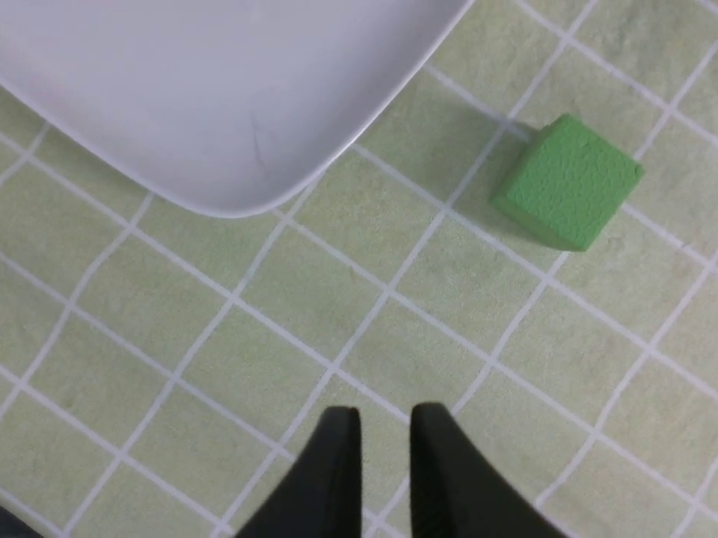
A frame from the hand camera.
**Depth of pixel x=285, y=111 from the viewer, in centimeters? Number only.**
26.3

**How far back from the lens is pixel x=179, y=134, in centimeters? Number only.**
26.3

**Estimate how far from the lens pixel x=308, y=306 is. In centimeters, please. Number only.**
26.8

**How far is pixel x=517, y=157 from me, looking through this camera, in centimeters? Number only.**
26.8

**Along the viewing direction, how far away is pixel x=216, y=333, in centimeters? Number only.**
26.7

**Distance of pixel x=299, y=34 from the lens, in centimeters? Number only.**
26.2

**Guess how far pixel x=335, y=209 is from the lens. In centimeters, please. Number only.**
26.8

